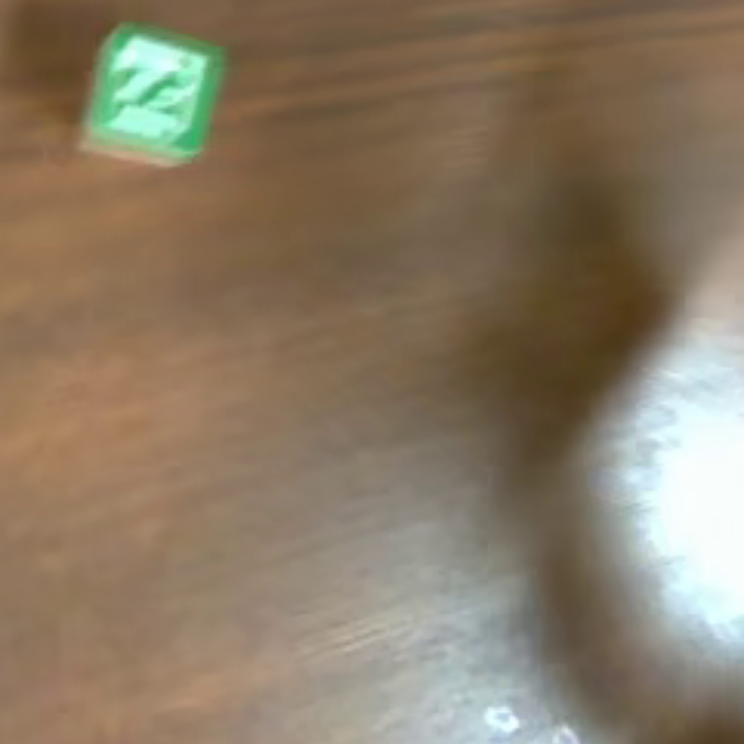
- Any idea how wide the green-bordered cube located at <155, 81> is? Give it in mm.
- 36 mm
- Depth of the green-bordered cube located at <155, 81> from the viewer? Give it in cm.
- 29.4 cm
